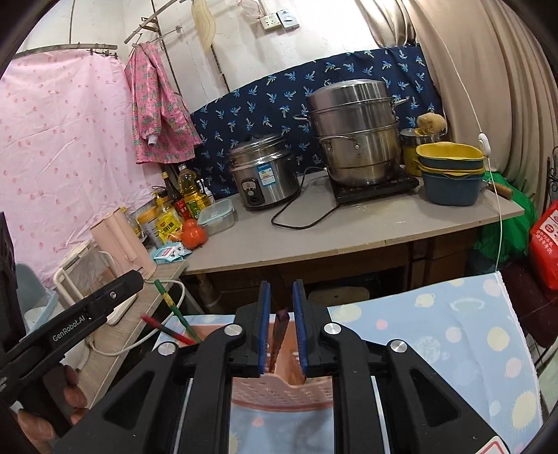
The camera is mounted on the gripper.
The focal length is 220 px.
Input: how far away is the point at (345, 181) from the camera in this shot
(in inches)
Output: Approx. 25.6 inches.
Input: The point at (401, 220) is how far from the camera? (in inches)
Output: Approx. 19.3 inches.
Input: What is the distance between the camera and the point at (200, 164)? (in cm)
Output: Approx. 108.2 centimetres.
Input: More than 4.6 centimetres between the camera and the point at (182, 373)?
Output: Yes.
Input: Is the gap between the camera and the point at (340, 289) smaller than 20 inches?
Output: No.
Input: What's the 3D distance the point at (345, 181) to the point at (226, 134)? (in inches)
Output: Approx. 25.6 inches.
